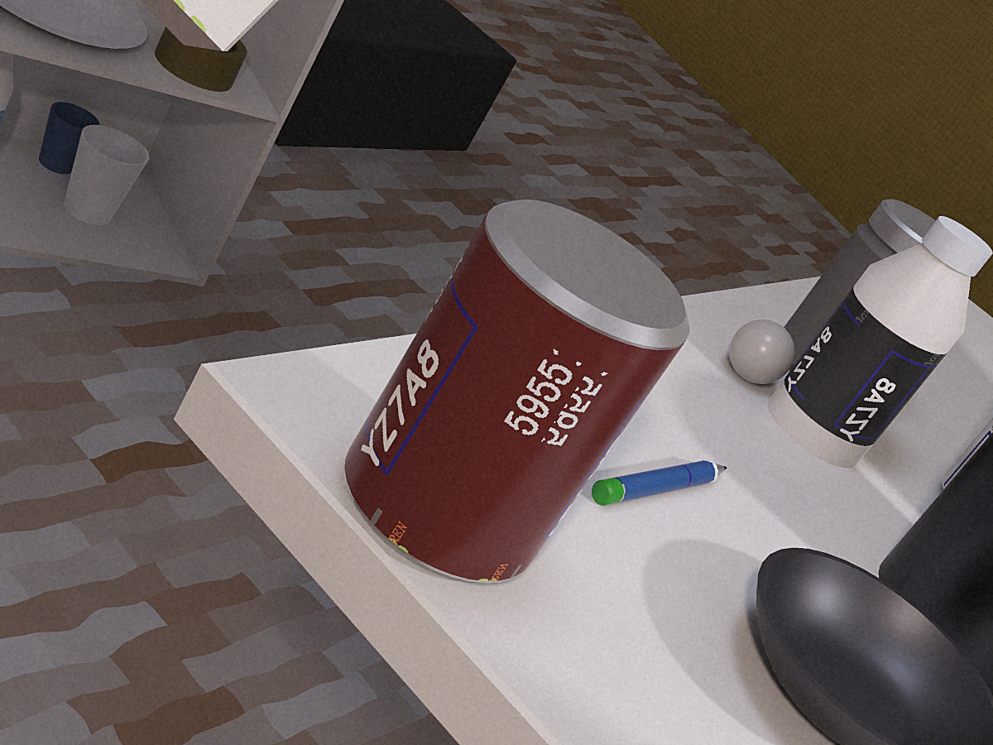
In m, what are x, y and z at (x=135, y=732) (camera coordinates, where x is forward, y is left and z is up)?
(1.260, 0.320, -0.319)

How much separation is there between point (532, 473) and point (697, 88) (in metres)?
3.970

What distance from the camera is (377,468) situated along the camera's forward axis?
46.0 centimetres

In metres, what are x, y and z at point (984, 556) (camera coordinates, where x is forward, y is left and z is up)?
(0.578, -0.199, -0.075)

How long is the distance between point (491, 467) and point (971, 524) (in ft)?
0.809

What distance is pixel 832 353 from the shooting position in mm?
686

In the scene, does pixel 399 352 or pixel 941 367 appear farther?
pixel 941 367

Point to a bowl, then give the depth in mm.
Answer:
[865, 656], 554 mm

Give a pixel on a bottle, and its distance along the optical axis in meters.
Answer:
(880, 345), 0.671 meters

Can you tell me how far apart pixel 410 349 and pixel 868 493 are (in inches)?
12.67

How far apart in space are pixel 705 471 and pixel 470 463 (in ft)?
0.624

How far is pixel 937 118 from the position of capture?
3.645m

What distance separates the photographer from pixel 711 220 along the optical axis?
3291 mm

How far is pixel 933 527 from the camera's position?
0.605 metres

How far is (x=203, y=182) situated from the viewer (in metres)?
1.939

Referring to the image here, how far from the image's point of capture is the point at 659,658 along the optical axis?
49.2 cm

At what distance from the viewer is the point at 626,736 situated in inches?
17.66

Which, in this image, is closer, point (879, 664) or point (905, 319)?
point (879, 664)

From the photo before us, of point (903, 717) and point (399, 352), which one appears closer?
point (903, 717)
